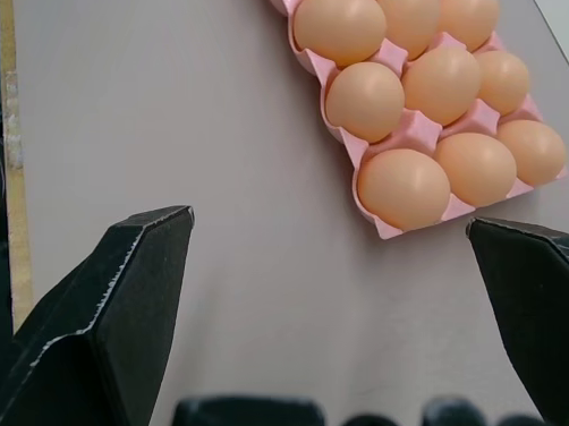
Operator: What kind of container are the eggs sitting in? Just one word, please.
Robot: Carton
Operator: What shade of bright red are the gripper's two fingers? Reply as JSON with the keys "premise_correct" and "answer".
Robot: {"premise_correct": false, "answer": "The gripper's fingers aren't bright red; they are dark, nearly black."}
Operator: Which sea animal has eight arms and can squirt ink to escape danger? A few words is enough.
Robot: The octopus
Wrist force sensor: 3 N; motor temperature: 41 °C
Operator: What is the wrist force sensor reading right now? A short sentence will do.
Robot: The wrist force sensor reads 3 N.
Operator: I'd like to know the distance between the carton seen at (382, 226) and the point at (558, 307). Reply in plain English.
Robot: Close to 131 mm.
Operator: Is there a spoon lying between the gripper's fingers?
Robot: No, there is no spoon between the fingers.
